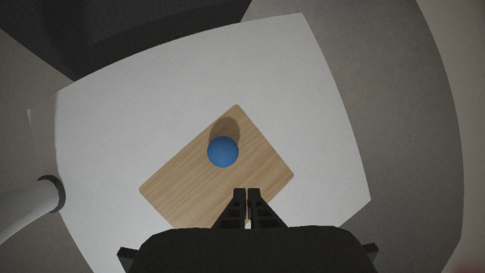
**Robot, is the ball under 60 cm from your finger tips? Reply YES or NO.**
YES

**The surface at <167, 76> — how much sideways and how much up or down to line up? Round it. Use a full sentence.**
For a straight-on approach to the surface at <167, 76>, shift the end effector 17 cm left and 7 cm up.

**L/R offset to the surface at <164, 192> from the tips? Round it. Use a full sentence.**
Seen from the wrist camera, the surface at <164, 192> is offset from the fingertips by 17 cm left.

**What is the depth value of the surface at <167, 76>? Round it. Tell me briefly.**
The depth at the surface at <167, 76> is 46 cm.

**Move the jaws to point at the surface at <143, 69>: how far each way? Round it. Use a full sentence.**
Depth aside, aligning with the surface at <143, 69> needs a move of 22 cm left and 9 cm up.

